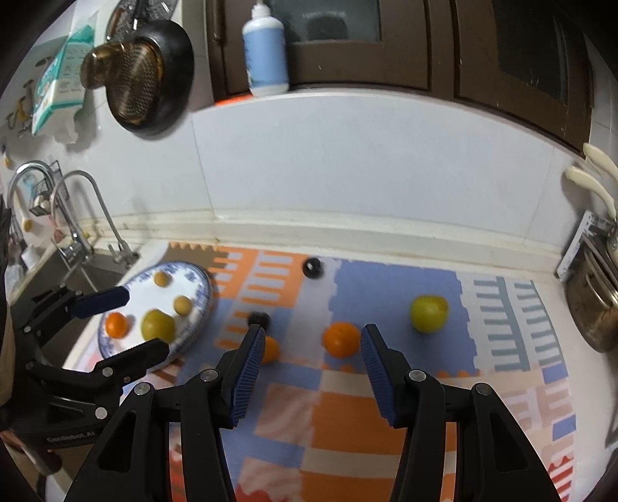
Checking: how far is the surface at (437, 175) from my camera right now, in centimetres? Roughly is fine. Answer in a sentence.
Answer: Measured from the camera, the surface at (437, 175) is 29 cm away.
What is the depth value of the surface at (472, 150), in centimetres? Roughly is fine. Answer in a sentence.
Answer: The estimated depth of the surface at (472, 150) from the camera is 25 cm.
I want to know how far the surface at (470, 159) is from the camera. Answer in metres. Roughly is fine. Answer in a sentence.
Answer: The surface at (470, 159) is at a depth of 0.26 m.
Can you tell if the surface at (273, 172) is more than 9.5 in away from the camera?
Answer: Yes.
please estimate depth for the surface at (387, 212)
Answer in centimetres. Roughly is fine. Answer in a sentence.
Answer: Along the camera's viewing axis, the surface at (387, 212) is 35 cm out.
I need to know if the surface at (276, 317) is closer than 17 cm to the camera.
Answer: No.
